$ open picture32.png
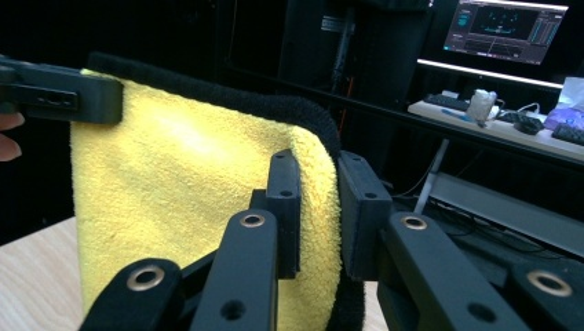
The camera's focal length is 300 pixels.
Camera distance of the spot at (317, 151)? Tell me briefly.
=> Roughly 10.1 centimetres.
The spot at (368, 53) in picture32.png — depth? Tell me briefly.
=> Maybe 165.1 centimetres.
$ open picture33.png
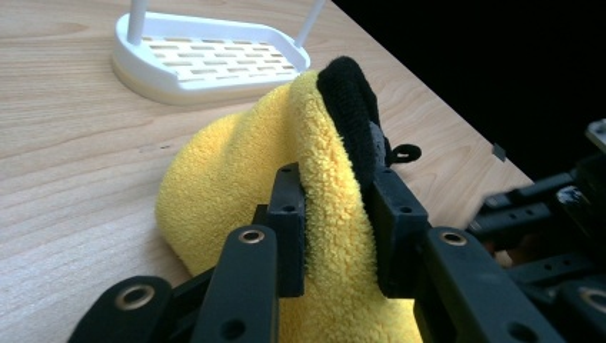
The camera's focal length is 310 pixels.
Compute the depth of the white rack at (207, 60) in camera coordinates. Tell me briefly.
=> 23.4 centimetres, roughly.
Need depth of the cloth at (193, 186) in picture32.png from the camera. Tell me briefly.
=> Roughly 14.0 centimetres.
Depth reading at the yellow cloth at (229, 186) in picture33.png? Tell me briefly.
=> Approximately 11.5 centimetres.
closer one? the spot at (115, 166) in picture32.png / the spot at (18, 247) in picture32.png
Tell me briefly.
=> The spot at (115, 166) in picture32.png is closest.
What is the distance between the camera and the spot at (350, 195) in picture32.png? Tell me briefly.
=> Close to 8.2 centimetres.
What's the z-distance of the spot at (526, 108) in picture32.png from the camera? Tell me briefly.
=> That's 128.6 centimetres.
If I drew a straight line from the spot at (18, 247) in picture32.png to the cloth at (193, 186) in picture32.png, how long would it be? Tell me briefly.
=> Just about 48.6 centimetres.
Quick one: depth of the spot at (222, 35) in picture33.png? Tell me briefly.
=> I'd estimate 26.0 centimetres.
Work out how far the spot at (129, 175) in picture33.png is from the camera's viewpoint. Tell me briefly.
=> 15.7 centimetres, roughly.
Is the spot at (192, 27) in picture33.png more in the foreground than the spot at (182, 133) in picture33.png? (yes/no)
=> No.
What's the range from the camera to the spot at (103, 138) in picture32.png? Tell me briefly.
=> 15.7 centimetres from the camera.
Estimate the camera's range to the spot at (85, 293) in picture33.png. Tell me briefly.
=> 11.7 centimetres.
